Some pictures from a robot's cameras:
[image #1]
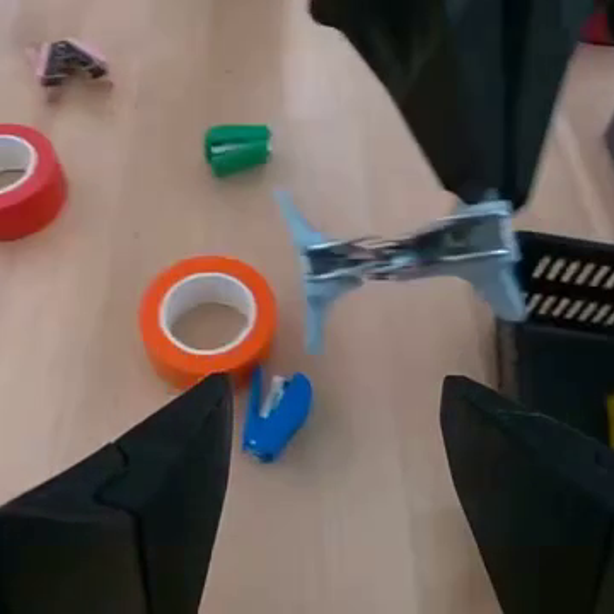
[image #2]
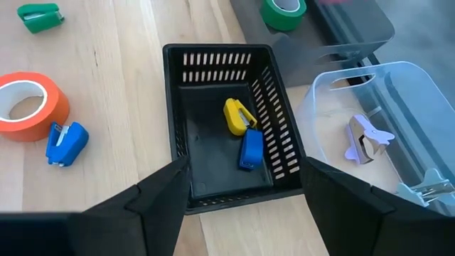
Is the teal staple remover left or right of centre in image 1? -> right
